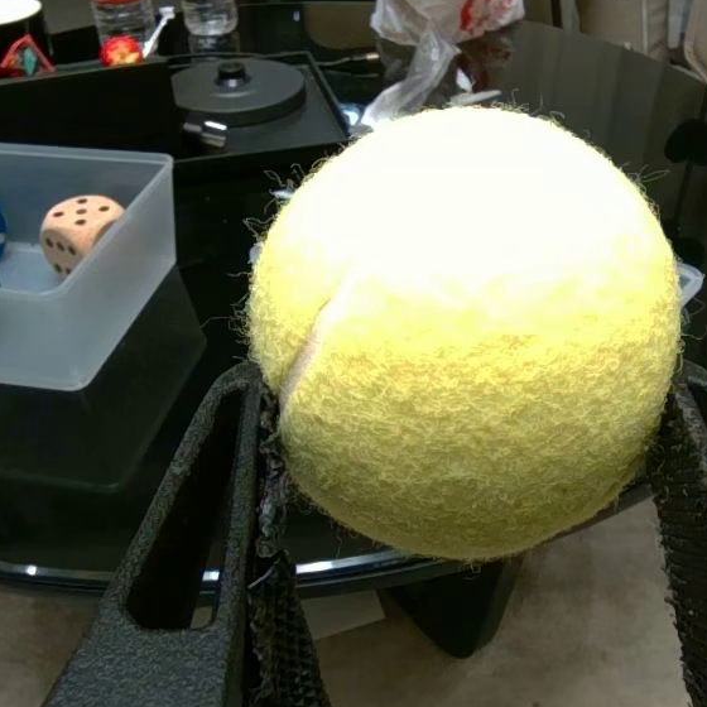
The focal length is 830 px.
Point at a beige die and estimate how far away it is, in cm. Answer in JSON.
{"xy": [81, 217], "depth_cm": 54.5}
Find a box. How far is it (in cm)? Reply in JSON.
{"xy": [24, 333], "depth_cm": 46.1}
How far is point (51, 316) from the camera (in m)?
0.446
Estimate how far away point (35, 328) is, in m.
0.455
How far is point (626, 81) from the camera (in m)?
0.860
